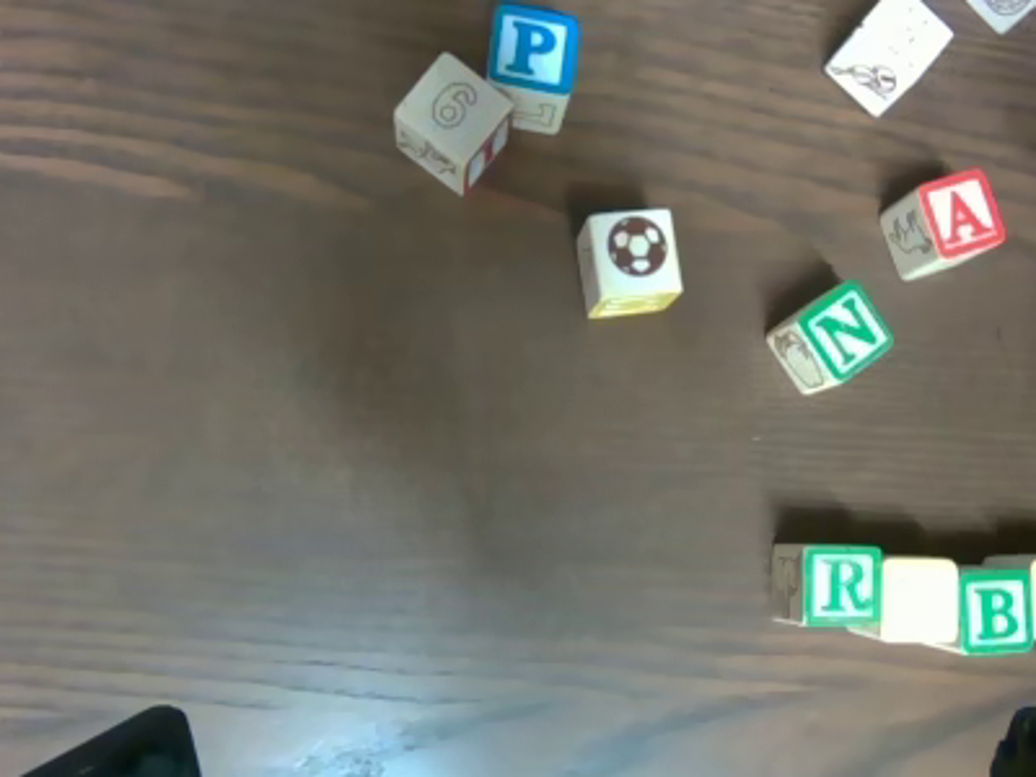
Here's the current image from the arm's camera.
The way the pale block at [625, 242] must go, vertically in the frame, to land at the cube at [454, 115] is up.
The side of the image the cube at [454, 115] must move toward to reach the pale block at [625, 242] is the right.
